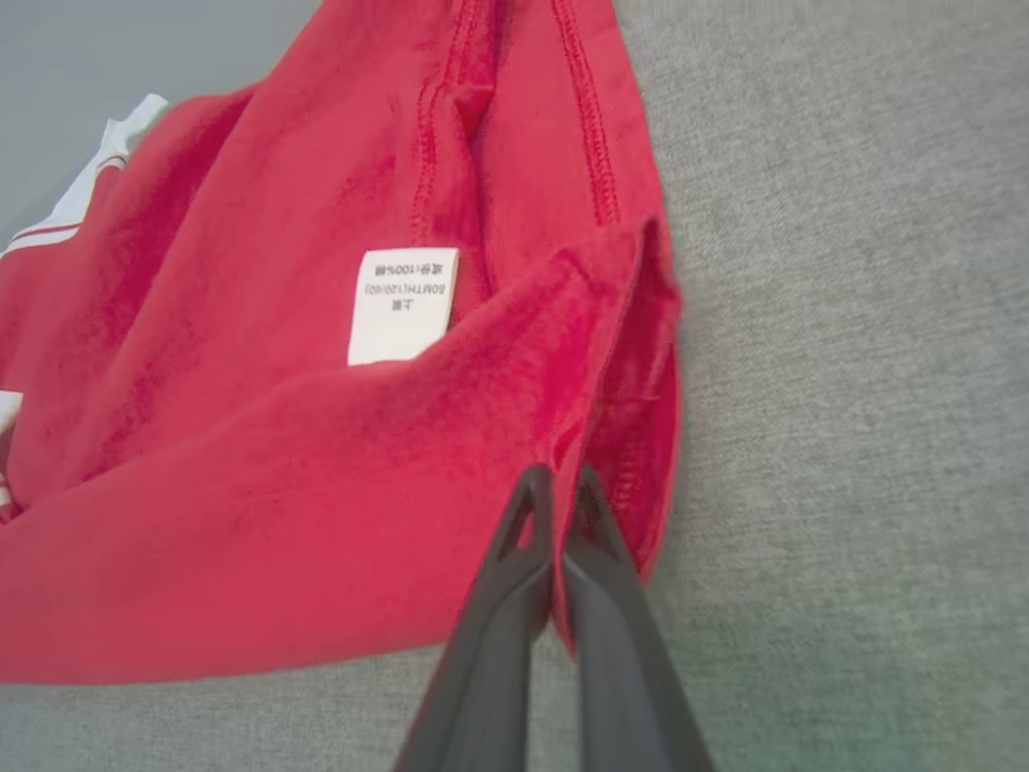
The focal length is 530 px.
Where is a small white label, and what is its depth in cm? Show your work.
Location: (404, 306)
Edges: (396, 359), (411, 248)
Size in pixels = √((411 - 396)² + (359 - 248)²) = 112 px
Real size ≈ 2.8 cm
Distance = focal length × real size / size in pixels = 530 × 2.8 / 112 = 13.2 cm
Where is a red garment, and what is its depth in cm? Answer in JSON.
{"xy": [215, 503], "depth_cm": 14.2}
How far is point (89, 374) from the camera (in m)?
0.20
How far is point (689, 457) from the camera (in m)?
0.11
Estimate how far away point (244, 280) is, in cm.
17.4
